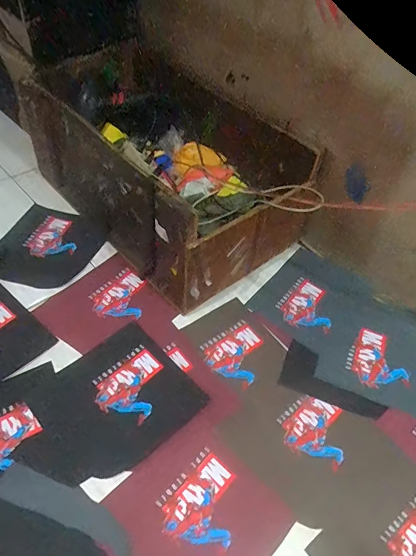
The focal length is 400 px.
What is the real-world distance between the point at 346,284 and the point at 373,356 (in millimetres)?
158

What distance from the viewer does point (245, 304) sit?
792 millimetres

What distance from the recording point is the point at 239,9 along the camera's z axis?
78.9 cm

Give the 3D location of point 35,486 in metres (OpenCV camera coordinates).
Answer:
(-0.236, 0.285, 0.547)

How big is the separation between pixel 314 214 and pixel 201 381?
435 millimetres

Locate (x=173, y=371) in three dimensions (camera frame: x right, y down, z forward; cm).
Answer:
(-6.0, 16.1, 69.1)

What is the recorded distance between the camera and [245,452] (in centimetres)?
60.8

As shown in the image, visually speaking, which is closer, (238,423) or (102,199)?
(238,423)

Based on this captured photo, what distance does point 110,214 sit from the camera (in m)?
0.86

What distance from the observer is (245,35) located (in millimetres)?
794

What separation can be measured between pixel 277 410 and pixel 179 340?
0.21m

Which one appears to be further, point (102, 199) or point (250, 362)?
point (102, 199)

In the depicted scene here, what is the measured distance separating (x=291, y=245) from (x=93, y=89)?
1.871ft

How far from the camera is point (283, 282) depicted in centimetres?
83.1

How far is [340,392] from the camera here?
0.69 metres

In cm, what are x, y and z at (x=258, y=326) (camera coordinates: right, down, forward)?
(9.6, 9.2, 75.4)

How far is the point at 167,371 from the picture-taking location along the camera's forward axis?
2.267ft

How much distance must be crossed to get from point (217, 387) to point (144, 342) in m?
0.15

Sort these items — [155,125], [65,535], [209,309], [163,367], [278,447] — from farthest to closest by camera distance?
1. [155,125]
2. [209,309]
3. [163,367]
4. [278,447]
5. [65,535]

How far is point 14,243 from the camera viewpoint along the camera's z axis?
883mm

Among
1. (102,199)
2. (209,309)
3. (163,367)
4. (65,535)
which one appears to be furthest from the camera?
(102,199)

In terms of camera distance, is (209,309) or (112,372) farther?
(209,309)

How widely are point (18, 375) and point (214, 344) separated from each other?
1.097ft
